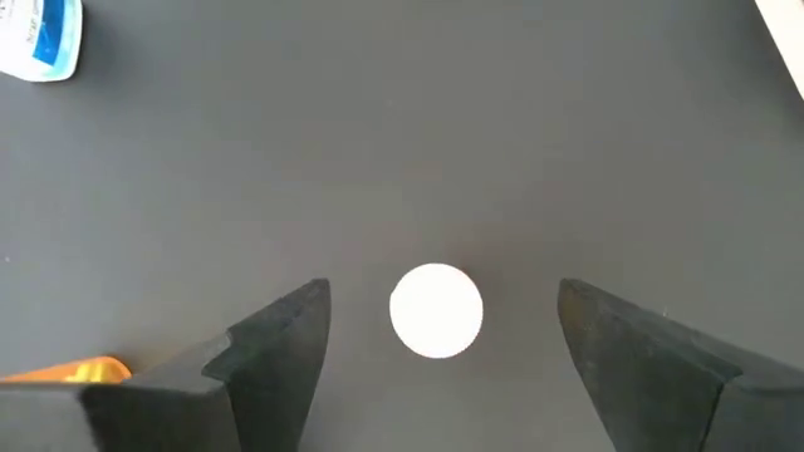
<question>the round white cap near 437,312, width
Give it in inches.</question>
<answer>1.1</answer>
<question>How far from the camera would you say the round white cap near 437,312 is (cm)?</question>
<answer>11.8</answer>
